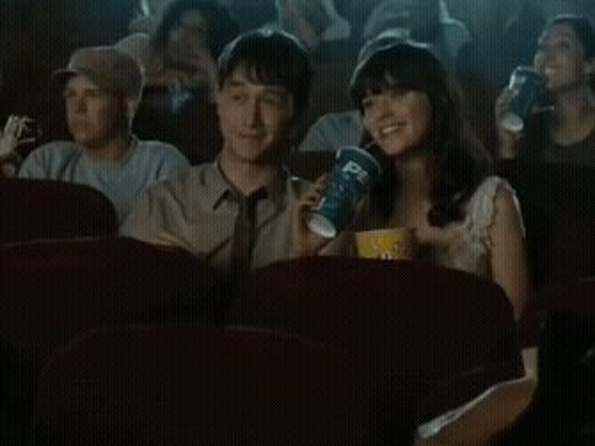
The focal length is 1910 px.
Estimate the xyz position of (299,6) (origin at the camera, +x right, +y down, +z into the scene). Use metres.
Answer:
(0.01, -0.69, 6.10)

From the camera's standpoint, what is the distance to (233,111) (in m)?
3.40

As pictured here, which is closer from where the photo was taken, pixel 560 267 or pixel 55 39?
pixel 560 267

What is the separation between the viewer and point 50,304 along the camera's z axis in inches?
109

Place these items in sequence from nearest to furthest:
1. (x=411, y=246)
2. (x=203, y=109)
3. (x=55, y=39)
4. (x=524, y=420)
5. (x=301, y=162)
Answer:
(x=524, y=420) < (x=411, y=246) < (x=301, y=162) < (x=203, y=109) < (x=55, y=39)

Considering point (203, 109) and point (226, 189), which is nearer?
point (226, 189)

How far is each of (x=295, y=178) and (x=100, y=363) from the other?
1290 millimetres

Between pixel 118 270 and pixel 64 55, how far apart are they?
12.8ft

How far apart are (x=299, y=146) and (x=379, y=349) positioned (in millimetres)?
1828

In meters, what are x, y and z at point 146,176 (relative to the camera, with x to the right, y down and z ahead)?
(-0.32, -0.10, 4.02)

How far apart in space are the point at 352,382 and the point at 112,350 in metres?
0.29

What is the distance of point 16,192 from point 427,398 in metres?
1.15

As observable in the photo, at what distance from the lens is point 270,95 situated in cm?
339

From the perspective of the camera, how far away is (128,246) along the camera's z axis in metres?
2.83

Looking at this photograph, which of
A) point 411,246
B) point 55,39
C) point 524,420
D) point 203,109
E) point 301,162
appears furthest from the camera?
point 55,39

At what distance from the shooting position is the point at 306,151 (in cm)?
389

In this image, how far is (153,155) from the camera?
4036mm

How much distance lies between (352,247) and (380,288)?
1.80ft

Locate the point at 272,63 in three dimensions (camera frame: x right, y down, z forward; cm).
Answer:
(-4, -28, 340)

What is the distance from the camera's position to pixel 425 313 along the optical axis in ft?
8.87

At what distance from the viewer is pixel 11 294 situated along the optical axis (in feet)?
9.08

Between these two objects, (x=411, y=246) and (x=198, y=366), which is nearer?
(x=198, y=366)

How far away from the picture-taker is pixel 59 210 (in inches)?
132
